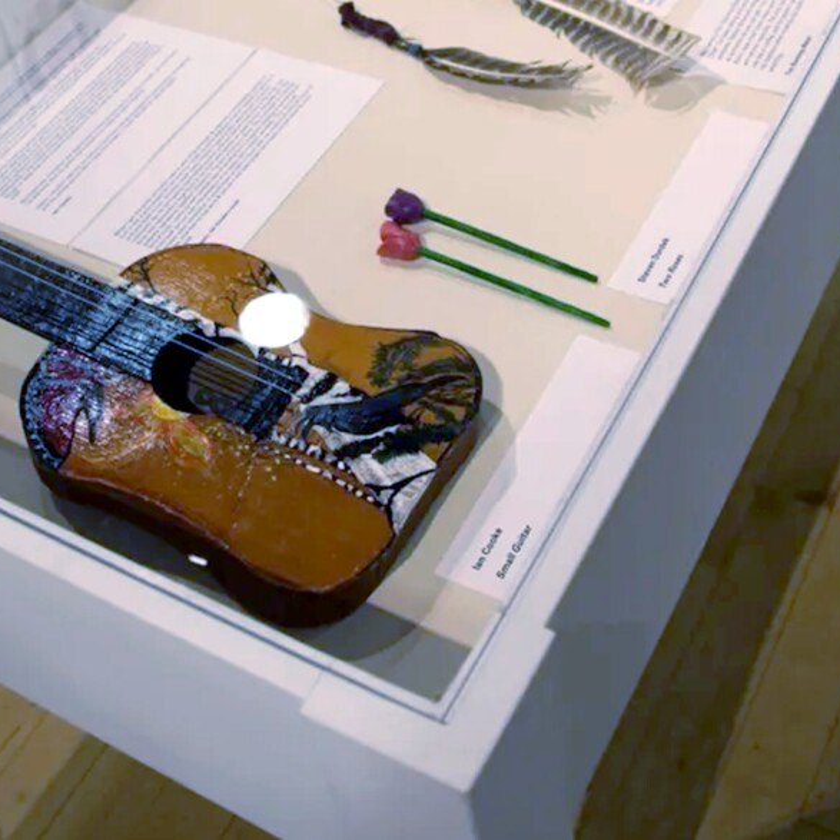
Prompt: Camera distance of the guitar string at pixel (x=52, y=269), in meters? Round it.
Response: Roughly 1.55 meters from the viewpoint.

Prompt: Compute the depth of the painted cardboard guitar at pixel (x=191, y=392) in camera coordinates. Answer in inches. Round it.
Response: Depth: 58 inches.

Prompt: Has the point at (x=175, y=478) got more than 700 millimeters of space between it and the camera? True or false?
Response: True

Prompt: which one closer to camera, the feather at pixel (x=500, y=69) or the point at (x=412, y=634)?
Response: That would be the point at (x=412, y=634).

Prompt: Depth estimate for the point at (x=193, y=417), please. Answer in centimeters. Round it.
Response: The depth is 145 centimeters.

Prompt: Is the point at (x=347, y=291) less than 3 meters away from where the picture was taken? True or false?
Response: True

